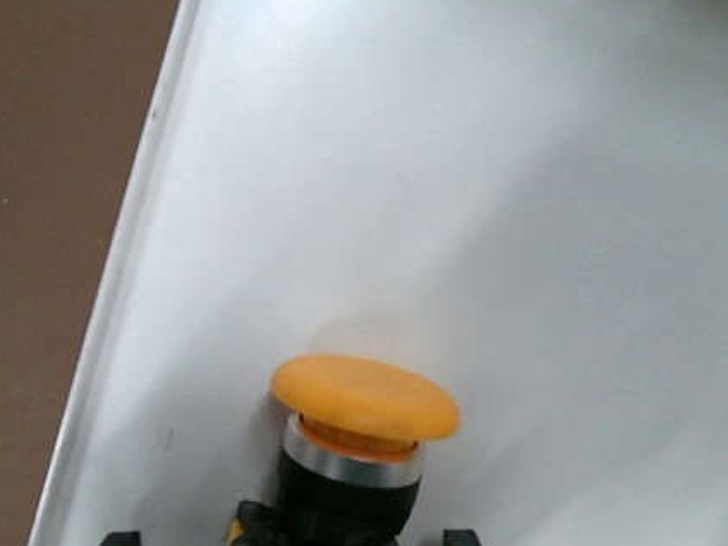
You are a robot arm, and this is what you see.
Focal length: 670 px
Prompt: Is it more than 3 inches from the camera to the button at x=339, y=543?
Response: Yes

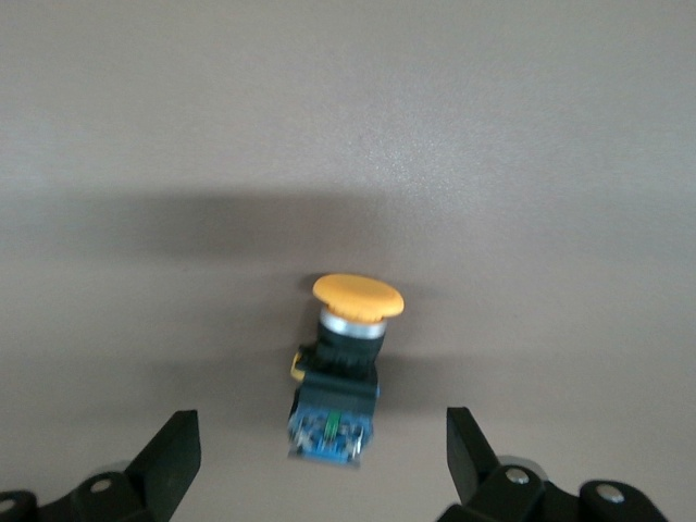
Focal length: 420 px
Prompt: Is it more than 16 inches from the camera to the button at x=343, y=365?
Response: No

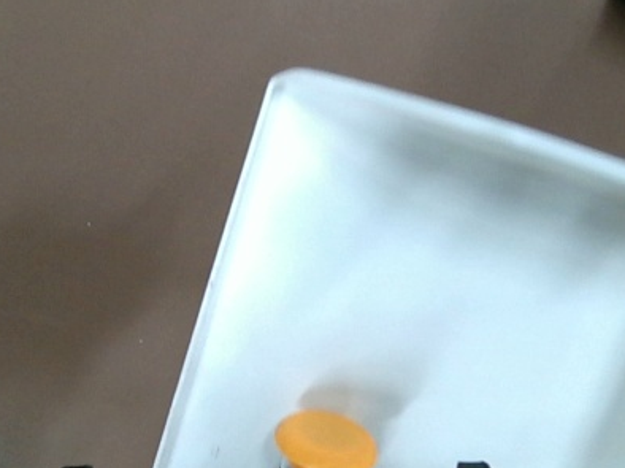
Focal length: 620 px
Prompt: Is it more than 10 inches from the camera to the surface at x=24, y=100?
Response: Yes

